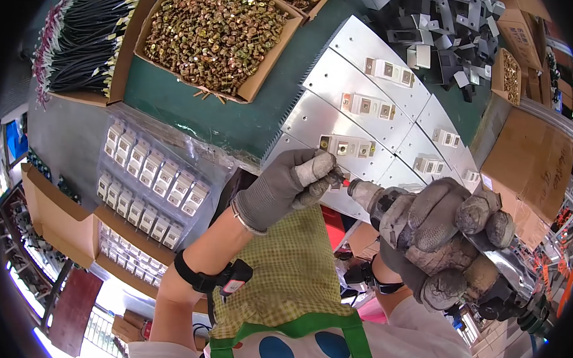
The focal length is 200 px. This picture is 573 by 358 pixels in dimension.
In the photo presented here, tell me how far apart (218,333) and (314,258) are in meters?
0.300

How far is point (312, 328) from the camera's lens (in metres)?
0.181

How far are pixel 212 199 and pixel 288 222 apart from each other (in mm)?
239

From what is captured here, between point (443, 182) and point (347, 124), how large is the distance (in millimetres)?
192

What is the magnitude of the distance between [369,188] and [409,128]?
0.702 feet

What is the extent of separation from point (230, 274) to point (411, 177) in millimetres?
360

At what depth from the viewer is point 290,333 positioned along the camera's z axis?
0.190 meters

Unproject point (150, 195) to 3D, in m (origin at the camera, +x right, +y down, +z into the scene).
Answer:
(-0.270, 0.034, 0.324)

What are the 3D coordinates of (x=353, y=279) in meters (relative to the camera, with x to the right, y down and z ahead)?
(0.102, 0.156, 0.265)

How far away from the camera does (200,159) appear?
0.319 meters

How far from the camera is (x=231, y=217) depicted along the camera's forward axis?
21.7 cm

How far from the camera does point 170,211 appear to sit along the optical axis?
1.115ft

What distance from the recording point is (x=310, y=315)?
19.7 cm

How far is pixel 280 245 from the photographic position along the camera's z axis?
1.489 ft

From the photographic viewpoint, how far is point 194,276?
0.219 meters

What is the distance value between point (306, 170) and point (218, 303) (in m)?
0.377

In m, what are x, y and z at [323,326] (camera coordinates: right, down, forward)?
(0.041, 0.171, 0.178)

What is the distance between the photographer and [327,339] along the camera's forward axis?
0.179 m
